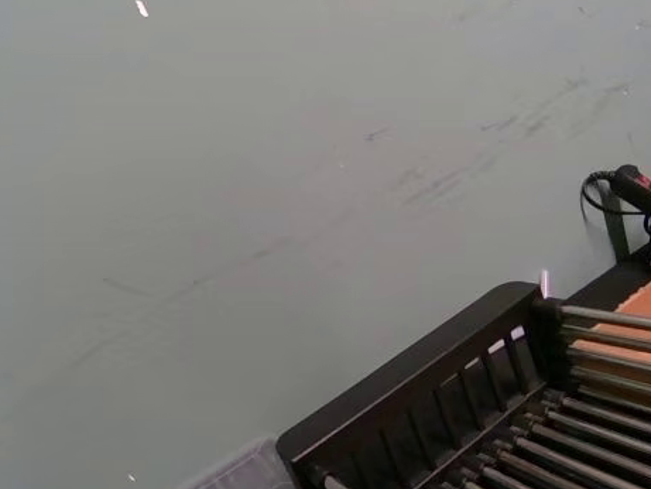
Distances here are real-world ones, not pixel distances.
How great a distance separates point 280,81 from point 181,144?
83 millimetres

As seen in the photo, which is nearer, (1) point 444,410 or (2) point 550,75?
(1) point 444,410

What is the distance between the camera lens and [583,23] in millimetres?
521

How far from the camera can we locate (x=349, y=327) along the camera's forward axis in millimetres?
469

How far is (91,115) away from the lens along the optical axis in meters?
0.350

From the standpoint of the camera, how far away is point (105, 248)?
0.376 meters

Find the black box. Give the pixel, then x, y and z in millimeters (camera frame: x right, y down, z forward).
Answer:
[509, 468], at (122, 150, 378)

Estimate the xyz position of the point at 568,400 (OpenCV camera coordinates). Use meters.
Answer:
(0.174, 0.112, 0.410)

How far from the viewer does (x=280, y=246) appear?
0.426 metres

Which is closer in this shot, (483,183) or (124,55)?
(124,55)

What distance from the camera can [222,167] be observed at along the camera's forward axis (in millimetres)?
394

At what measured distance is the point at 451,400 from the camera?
0.401 m

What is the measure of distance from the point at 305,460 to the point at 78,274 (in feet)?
0.647

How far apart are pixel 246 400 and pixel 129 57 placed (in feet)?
0.879

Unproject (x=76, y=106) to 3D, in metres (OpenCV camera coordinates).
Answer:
(-0.157, -0.087, 0.345)

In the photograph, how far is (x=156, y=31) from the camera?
0.350 m

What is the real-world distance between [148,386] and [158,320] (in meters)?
0.052
